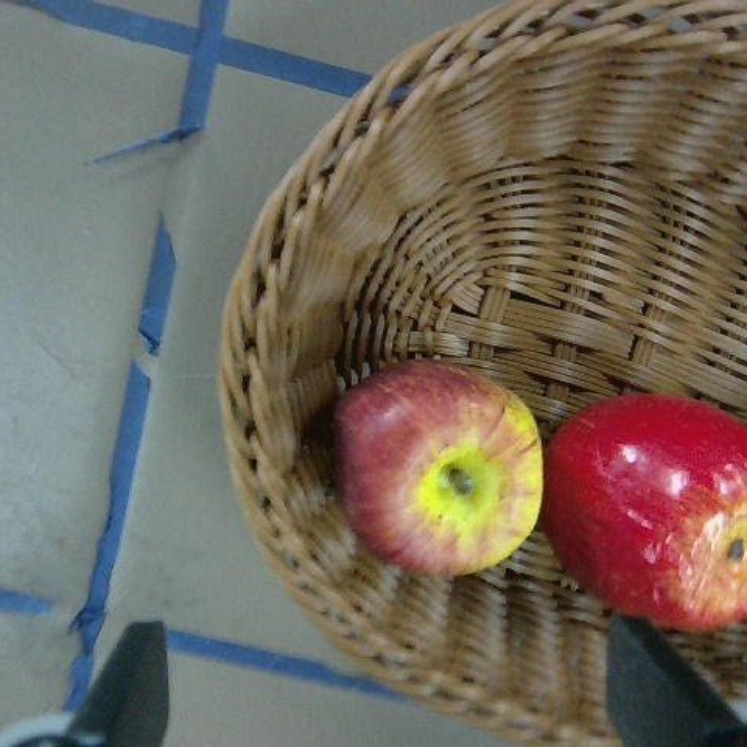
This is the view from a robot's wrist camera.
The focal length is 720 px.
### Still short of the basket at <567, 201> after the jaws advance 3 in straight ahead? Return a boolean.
True

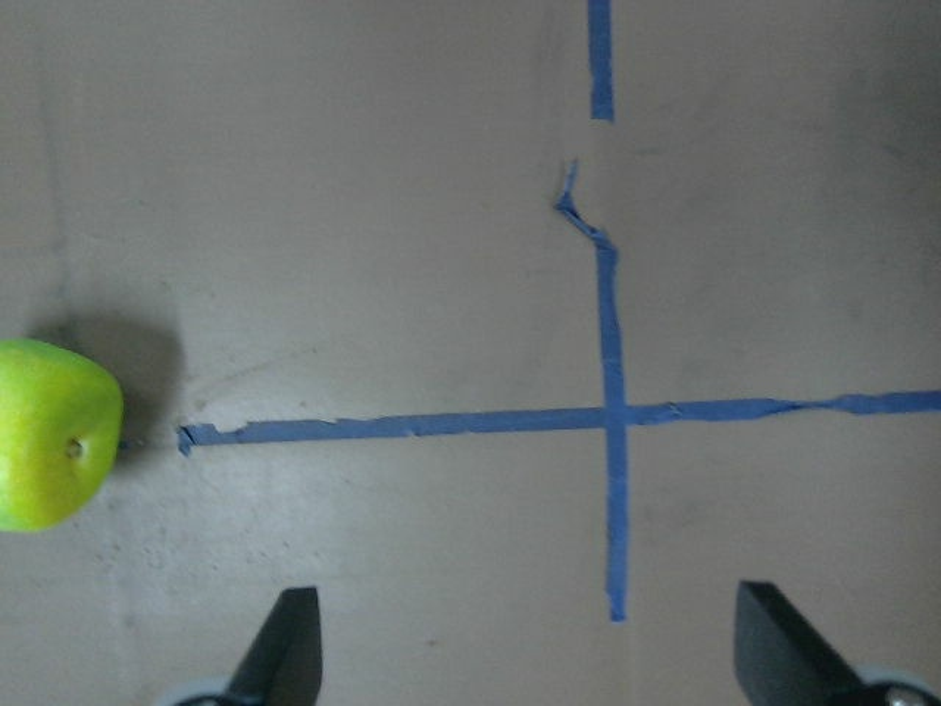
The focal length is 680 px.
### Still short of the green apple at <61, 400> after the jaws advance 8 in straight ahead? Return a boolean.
False

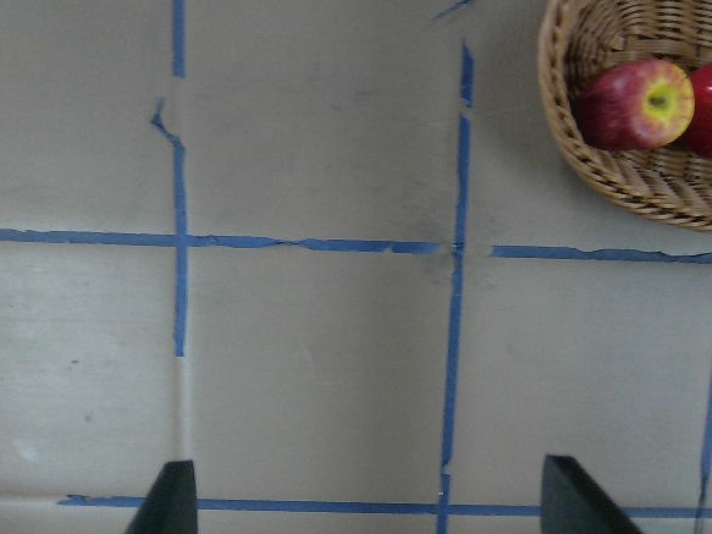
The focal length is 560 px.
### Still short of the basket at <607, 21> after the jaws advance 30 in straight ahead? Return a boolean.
False

